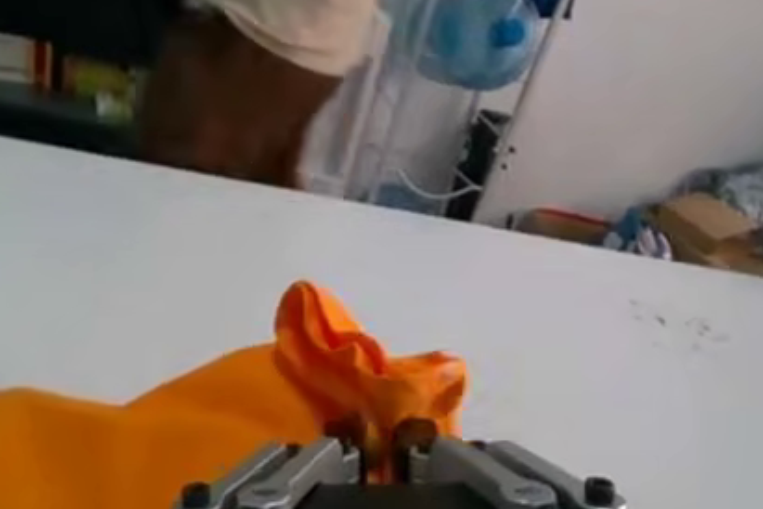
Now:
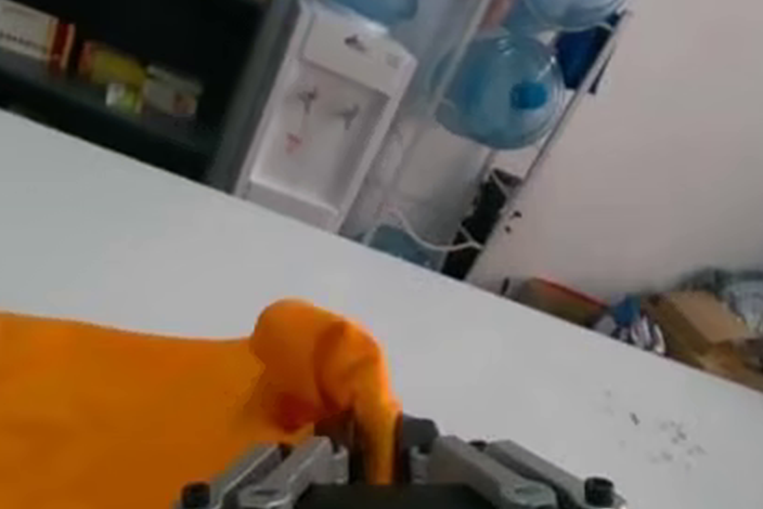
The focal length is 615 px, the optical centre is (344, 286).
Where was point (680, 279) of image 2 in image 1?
[676, 185]
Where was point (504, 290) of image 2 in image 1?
[509, 225]
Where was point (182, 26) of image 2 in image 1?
[155, 24]
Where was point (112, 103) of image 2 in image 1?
[103, 112]
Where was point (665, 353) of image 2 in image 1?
[674, 258]
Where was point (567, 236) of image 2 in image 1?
[561, 163]
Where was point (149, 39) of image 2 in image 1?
[125, 43]
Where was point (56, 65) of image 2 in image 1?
[41, 86]
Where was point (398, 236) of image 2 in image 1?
[399, 193]
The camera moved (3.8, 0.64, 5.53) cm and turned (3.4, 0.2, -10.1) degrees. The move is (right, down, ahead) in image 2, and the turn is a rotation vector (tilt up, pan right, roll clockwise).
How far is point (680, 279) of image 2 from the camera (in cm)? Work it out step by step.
Match in image 1: (676, 185)
Lens distortion: small
Corrected for the turn = (676, 185) rotated by (-3.4, -0.2, 10.1) degrees = (681, 281)
Parallax in y = 281 - 279 = 2 px, too small to triangulate
Estimated depth ≈ 222.6 cm
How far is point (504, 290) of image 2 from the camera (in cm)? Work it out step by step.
Match in image 1: (509, 225)
Lens distortion: small
Corrected for the turn = (509, 225) rotated by (-3.4, -0.2, 10.1) degrees = (511, 291)
Parallax in x = 511 - 504 = 7 px, too small to triangulate
Estimated depth ≈ 215.6 cm
